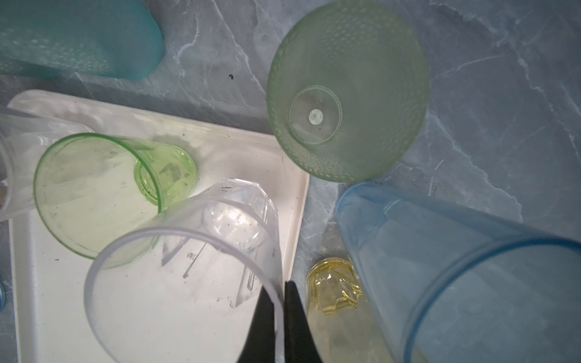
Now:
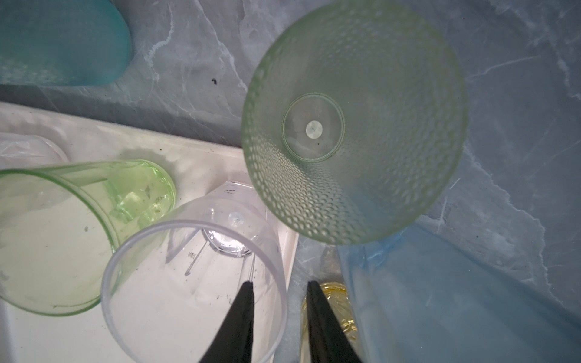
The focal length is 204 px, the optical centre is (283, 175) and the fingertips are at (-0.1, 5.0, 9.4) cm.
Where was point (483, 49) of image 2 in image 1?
[455, 49]
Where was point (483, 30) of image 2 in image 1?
[454, 34]
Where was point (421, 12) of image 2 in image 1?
[394, 10]
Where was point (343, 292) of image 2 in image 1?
[345, 264]
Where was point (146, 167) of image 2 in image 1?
[173, 148]
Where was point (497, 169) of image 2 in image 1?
[475, 152]
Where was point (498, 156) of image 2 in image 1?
[474, 140]
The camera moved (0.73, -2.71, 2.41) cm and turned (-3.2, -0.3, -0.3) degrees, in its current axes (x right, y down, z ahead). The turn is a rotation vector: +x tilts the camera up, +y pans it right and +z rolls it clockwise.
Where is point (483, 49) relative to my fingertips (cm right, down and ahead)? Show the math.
Same point in image 1: (455, 49)
Lens distortion: small
Without the rotation = (455, 49) rotated by (3.2, 0.3, 0.3) degrees = (464, 33)
Disparity in x = 464 - 483 = -19 px
Pixels from centre = 464 - 283 = 181 px
Depth = (focal length · move right - pixels from centre · move ahead) / disparity = (204 · 0.73 - 181 · 2.41) / (-19) = (148.92 - 436.21) / (-19) = -287.29 / (-19) = 15.1 cm
Right of the camera ≈ 14.9 cm
Down from the camera ≈ -8.7 cm
Offset = (right, down, depth) - fingertips = (14.9, -8.7, 15.1) - (-0.1, 5.0, 9.4) = (15.0, -13.7, 5.7) cm
Is that point where the fingertips would close? no
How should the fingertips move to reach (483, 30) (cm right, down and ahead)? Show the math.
Same point in image 1: (454, 34)
Lens distortion: small
Without the rotation = (454, 34) rotated by (3.2, 0.3, 0.3) degrees = (464, 17)
Disparity in x = 464 - 483 = -19 px
Pixels from centre = 464 - 283 = 181 px
Depth = (focal length · move right - pixels from centre · move ahead) / disparity = (204 · 0.73 - 181 · 2.41) / (-19) = (148.92 - 436.21) / (-19) = -287.29 / (-19) = 15.1 cm
Right of the camera ≈ 14.9 cm
Down from the camera ≈ -10.0 cm
Offset = (right, down, depth) - fingertips = (14.9, -10.0, 15.1) - (-0.1, 5.0, 9.4) = (15.0, -15.0, 5.7) cm
Is that point where the fingertips would close? no
